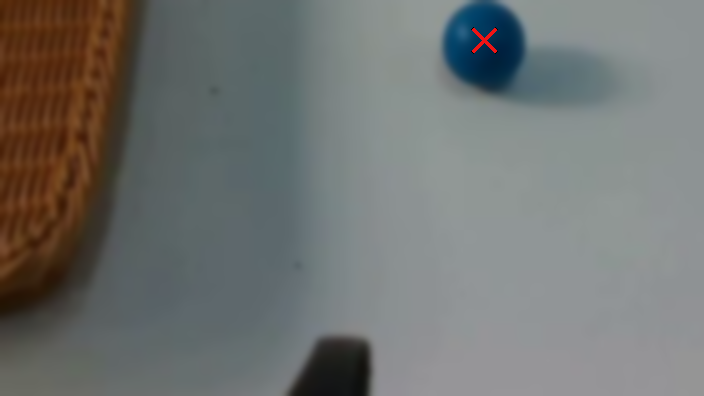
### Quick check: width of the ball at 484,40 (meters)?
about 0.043 m

